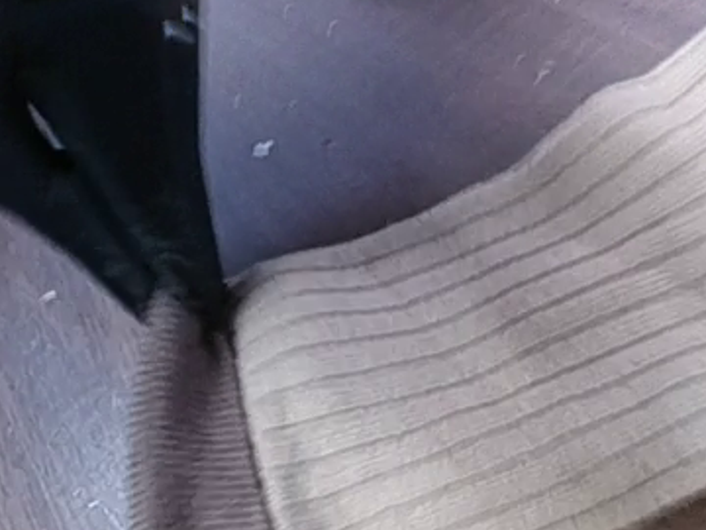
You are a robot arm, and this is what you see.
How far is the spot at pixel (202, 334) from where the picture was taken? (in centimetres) 13.1 centimetres
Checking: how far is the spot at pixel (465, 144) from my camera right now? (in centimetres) 15.1 centimetres
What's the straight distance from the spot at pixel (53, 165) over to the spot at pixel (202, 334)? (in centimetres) 4.6 centimetres
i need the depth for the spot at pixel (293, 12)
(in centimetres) 20.2 centimetres
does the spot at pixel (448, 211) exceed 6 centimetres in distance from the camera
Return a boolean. true
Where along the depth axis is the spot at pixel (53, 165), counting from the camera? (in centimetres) 10.2 centimetres
